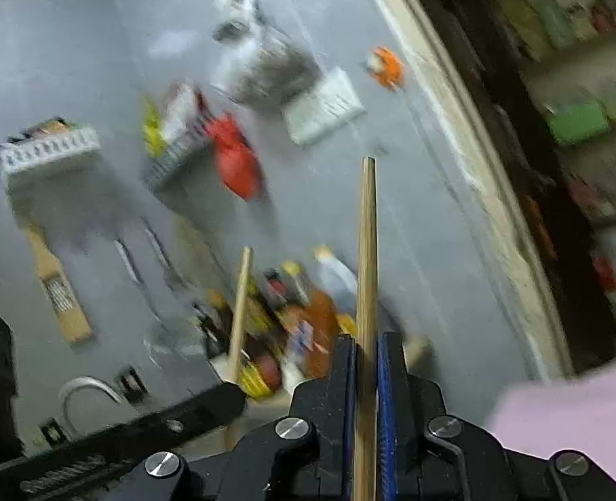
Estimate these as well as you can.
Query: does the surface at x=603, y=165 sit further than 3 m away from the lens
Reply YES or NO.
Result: NO.
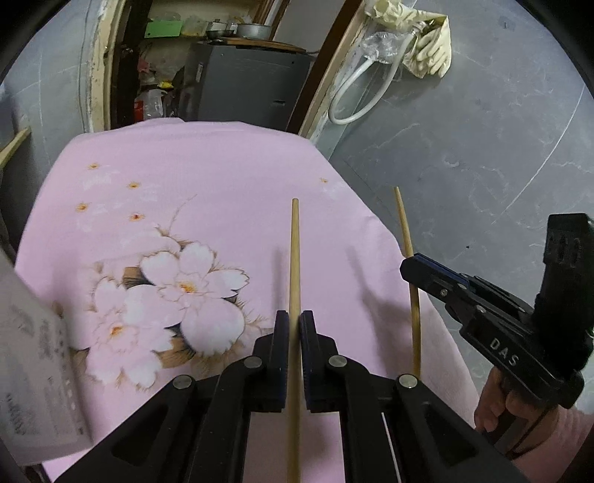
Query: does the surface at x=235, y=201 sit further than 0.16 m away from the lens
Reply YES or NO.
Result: YES.
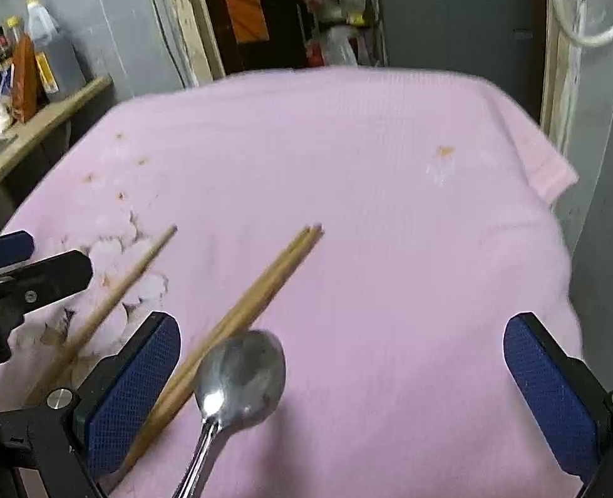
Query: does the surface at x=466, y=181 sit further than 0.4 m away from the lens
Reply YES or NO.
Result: NO.
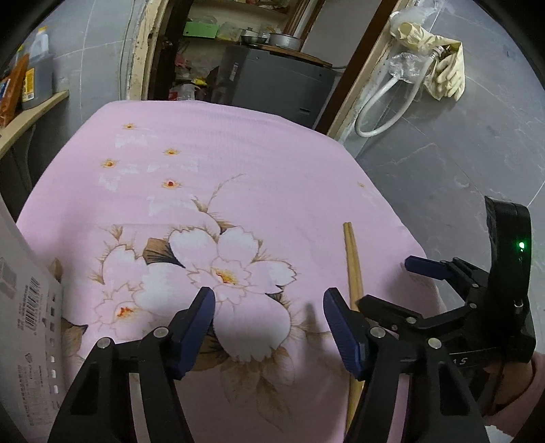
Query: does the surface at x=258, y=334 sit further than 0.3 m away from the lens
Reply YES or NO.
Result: NO.
